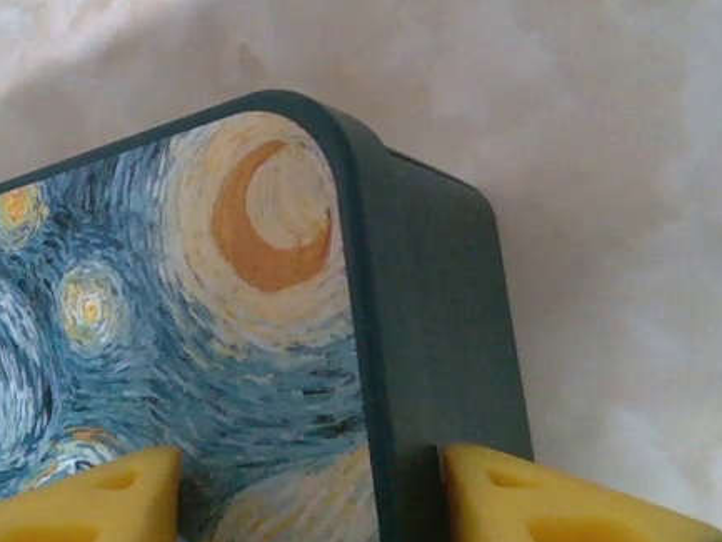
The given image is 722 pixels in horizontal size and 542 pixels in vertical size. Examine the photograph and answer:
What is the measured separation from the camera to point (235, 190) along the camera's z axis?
0.088 metres

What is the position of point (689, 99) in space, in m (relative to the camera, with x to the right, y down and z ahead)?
(0.064, -0.034, 0.133)

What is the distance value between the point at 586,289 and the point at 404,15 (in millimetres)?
78

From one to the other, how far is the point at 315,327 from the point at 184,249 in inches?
0.94

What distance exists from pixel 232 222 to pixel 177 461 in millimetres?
33

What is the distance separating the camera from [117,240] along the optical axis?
3.85 inches

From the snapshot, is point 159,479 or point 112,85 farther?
point 112,85

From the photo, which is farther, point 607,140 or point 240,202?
point 607,140

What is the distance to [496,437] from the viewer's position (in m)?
0.117

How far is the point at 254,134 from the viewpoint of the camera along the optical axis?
0.087m

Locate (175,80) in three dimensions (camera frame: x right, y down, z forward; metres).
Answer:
(-0.056, -0.058, 0.193)

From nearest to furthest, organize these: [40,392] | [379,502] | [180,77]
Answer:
[379,502] → [40,392] → [180,77]

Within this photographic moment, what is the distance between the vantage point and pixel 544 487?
0.263 ft

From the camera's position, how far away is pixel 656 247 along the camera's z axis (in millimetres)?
135

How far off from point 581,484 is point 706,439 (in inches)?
2.51

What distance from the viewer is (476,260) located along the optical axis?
5.03 inches

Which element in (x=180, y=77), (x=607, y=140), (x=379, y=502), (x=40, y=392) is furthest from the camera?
(x=180, y=77)

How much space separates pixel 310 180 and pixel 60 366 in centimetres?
5.5

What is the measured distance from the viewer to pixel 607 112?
13.9 cm

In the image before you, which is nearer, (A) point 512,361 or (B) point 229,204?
(B) point 229,204

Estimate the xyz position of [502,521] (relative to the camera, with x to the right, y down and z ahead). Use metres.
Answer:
(0.015, 0.026, 0.073)

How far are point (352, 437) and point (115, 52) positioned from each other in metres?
0.173

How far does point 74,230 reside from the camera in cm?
10.2
